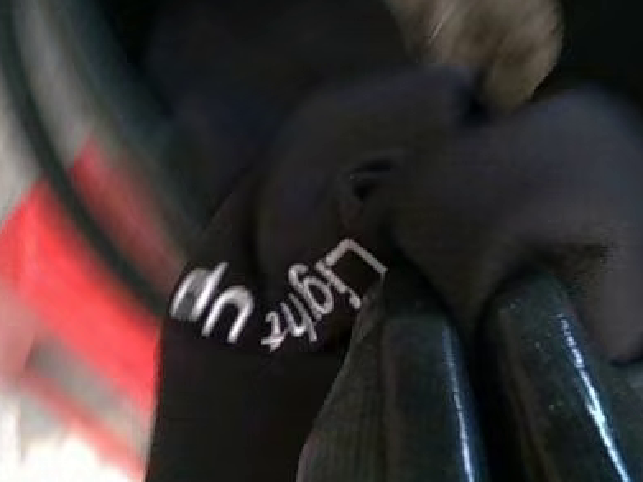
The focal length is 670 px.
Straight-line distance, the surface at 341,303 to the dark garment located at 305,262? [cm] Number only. 1.4
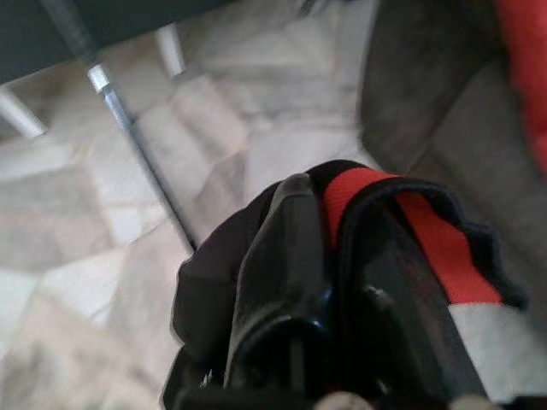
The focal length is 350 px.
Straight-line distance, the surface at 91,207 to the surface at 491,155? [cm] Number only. 77.5
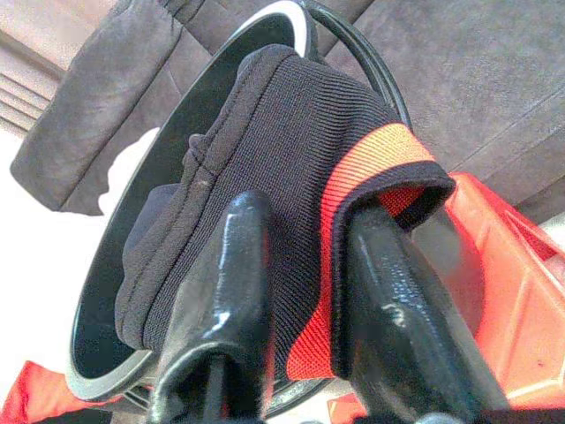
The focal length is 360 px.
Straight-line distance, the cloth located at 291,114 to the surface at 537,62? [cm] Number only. 48.2
